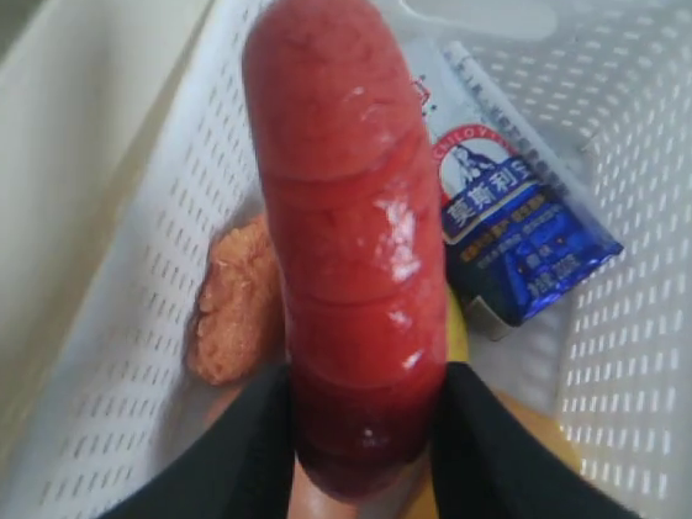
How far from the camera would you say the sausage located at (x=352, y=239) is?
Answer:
0.084 m
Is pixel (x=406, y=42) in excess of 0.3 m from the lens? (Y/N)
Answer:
N
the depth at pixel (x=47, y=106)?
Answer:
0.111 m
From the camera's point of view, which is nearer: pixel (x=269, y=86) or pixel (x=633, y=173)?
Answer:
pixel (x=269, y=86)
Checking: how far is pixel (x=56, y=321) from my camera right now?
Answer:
0.141 m
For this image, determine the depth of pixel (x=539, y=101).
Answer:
0.235 m
